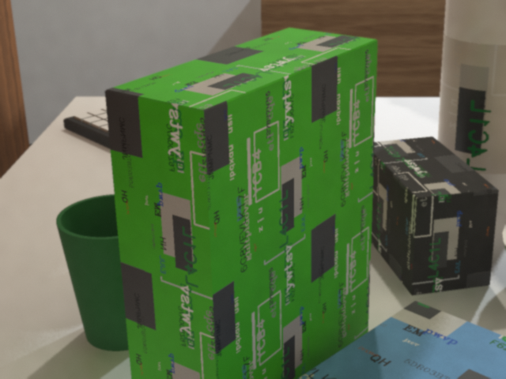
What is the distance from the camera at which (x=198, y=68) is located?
1.541 feet

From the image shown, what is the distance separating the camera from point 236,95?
421mm

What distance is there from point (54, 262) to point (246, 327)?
29.4 centimetres

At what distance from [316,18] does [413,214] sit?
2.147 metres

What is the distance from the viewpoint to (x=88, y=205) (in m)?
0.609

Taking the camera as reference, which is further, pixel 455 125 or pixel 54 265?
pixel 455 125

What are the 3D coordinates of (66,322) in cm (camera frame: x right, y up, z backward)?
(-13.5, -9.6, -63.2)

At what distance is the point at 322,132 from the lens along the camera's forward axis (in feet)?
1.614

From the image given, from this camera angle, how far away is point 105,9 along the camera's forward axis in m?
3.102

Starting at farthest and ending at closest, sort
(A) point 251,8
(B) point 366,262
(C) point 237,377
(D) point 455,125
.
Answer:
1. (A) point 251,8
2. (D) point 455,125
3. (B) point 366,262
4. (C) point 237,377

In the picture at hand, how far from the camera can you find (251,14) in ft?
10.587

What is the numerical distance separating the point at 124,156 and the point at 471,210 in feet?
0.975

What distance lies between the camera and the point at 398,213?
0.663 meters

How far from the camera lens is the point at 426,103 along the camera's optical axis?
109.0cm

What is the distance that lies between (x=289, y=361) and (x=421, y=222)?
0.556 feet

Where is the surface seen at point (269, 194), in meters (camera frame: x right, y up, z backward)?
(0.009, -0.003, -0.461)
